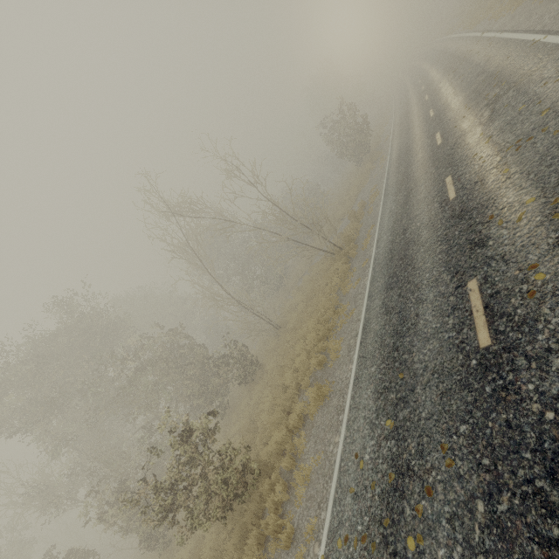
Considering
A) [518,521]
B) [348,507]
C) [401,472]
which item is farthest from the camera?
[348,507]

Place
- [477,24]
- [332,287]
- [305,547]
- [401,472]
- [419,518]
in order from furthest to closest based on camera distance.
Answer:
[477,24], [332,287], [305,547], [401,472], [419,518]

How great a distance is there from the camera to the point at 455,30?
2550 centimetres

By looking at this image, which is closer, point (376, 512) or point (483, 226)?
point (376, 512)

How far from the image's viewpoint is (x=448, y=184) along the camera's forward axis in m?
8.31

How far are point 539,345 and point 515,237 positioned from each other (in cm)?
223

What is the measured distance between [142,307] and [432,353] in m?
31.8

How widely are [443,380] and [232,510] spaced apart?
8087 millimetres

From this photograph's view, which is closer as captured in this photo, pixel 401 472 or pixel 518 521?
pixel 518 521

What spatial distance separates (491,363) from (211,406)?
1764 cm

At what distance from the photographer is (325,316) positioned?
39.2 feet

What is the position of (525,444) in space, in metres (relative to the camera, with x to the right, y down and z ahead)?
(2.68, 1.79, 3.04)

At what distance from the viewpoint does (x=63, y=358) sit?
1636 cm

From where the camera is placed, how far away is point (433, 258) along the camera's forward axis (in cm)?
680

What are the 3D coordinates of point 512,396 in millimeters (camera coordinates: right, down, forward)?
(2858, 1442, 3432)

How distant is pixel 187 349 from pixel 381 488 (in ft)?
49.5

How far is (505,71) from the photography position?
9.50 metres

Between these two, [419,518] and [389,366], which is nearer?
[419,518]

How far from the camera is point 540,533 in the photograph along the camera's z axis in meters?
2.56

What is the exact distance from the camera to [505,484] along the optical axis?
300cm

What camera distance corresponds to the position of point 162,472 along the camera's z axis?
1723 cm

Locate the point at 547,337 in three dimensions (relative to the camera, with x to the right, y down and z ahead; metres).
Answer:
(3.32, 0.72, 3.47)

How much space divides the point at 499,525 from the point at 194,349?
1691 cm
